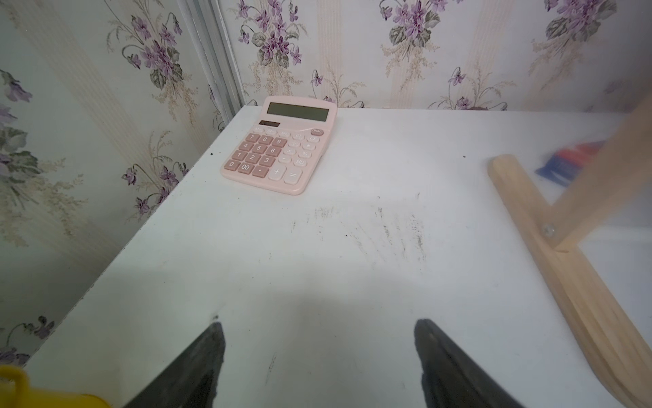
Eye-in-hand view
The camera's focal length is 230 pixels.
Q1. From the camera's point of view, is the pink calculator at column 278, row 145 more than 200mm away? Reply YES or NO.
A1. YES.

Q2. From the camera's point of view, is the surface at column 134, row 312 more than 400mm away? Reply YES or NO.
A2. NO.

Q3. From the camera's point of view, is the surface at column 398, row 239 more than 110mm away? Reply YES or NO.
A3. YES.

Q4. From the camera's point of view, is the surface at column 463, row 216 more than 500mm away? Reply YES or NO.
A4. NO.

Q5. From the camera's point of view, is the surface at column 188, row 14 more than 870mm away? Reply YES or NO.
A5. NO.

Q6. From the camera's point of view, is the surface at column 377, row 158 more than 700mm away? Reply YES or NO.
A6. NO.

